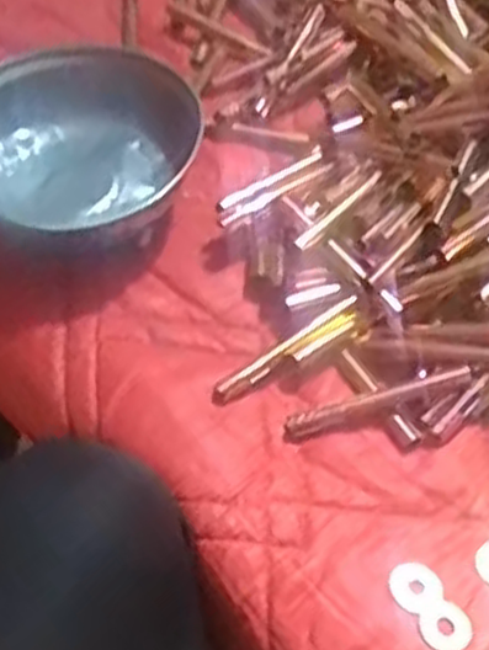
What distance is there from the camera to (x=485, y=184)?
0.47 m

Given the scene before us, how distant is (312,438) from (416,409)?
0.05 m

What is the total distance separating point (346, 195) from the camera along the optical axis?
49.3 cm

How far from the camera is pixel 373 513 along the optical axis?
1.388 feet

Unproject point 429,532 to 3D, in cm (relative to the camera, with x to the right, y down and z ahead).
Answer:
(8.4, 9.5, 41.7)

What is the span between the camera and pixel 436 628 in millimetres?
386

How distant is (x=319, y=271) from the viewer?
1.586 ft

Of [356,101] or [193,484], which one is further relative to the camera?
[356,101]

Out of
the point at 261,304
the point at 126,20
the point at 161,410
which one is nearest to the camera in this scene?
the point at 161,410

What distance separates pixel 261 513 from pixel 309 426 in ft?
0.17

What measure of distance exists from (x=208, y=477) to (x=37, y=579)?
0.309 feet

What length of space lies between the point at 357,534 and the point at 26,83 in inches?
12.85

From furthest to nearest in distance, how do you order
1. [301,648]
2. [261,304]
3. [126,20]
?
[126,20] → [261,304] → [301,648]

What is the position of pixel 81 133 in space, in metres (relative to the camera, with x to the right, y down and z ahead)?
(-0.100, -0.117, 0.568)

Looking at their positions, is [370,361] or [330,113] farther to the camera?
[330,113]

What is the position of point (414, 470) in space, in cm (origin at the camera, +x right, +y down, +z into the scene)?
(8.1, 7.0, 43.6)

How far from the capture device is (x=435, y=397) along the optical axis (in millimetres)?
447

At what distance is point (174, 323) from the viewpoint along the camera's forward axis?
486 millimetres

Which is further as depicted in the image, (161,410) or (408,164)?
(408,164)

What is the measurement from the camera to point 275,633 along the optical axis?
0.39 meters

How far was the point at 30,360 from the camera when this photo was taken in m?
0.48

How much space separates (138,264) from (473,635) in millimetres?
255

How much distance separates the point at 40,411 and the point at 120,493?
97 millimetres
